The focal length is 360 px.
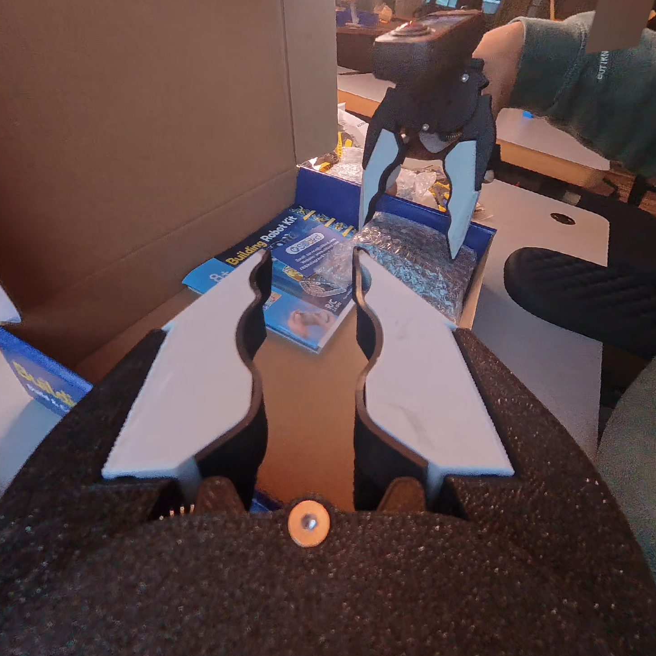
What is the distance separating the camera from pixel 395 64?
0.217 m

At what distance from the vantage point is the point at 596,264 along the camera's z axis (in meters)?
0.416

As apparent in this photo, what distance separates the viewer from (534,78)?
30.0 cm

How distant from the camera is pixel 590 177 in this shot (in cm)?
56.8

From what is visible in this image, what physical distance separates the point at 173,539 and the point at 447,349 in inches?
2.68

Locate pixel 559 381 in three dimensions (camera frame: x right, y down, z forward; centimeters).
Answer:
(18.6, 3.9, 30.3)

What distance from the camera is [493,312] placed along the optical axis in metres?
0.355

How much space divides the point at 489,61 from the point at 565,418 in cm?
29.3

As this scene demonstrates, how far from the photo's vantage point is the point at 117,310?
24.6 cm

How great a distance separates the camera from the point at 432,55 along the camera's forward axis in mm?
209

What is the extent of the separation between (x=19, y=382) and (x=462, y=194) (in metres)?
0.351

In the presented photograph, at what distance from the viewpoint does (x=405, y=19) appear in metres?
4.225

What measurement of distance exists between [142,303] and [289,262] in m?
0.132

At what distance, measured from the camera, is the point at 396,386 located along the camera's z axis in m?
0.081

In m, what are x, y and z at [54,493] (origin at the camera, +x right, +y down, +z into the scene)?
(-0.045, 0.026, 0.061)

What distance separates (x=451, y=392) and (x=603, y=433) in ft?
0.926

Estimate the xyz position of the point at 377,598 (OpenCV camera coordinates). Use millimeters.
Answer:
(6, 33, 49)
